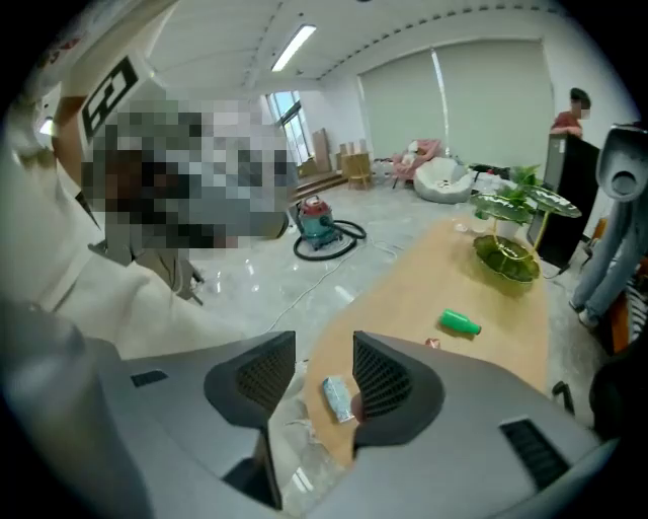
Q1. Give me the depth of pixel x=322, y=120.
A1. 3595 millimetres or so.

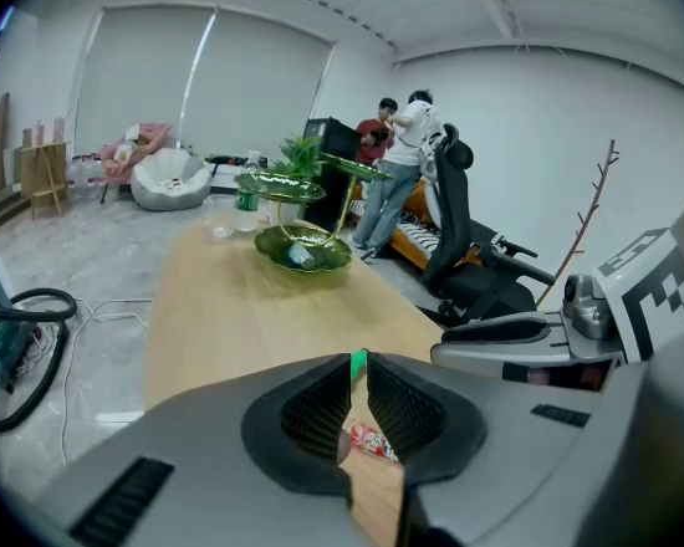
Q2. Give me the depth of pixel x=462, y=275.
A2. 765 millimetres or so.

